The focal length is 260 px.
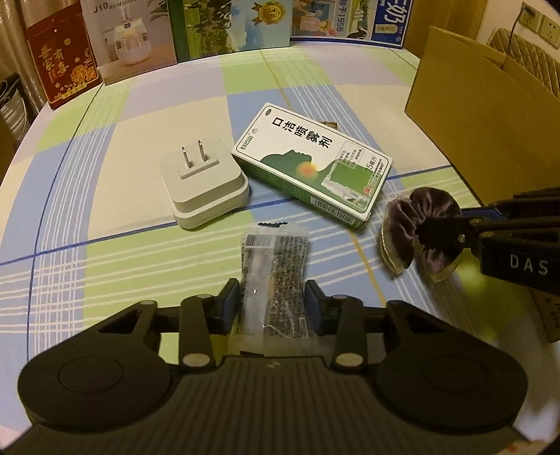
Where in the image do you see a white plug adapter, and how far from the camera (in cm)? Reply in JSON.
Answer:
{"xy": [205, 182], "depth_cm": 17.9}

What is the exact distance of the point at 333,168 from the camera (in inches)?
7.05

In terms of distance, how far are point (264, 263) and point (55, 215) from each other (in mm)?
216

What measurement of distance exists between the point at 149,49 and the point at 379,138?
0.362 m

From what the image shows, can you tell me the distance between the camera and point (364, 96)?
303 mm

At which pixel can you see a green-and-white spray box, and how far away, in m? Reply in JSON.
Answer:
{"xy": [312, 165], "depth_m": 0.182}

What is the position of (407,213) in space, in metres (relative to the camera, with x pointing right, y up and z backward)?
(0.084, 0.005, -0.149)

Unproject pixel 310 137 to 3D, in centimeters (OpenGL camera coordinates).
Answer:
(2.7, 6.3, -18.7)

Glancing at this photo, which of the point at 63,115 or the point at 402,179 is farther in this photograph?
the point at 63,115

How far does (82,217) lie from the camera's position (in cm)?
19.2

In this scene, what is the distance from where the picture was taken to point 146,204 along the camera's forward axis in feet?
0.660

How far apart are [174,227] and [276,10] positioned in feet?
1.259

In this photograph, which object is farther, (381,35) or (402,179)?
(381,35)

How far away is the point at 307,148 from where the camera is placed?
185 mm

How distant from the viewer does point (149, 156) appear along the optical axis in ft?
0.760

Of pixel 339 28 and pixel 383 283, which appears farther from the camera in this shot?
pixel 339 28

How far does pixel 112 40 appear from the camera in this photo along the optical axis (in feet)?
0.881

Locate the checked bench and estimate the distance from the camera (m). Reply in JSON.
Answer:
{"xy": [140, 116], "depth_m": 0.272}

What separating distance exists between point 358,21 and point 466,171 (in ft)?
1.264

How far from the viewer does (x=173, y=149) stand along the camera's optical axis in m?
0.237
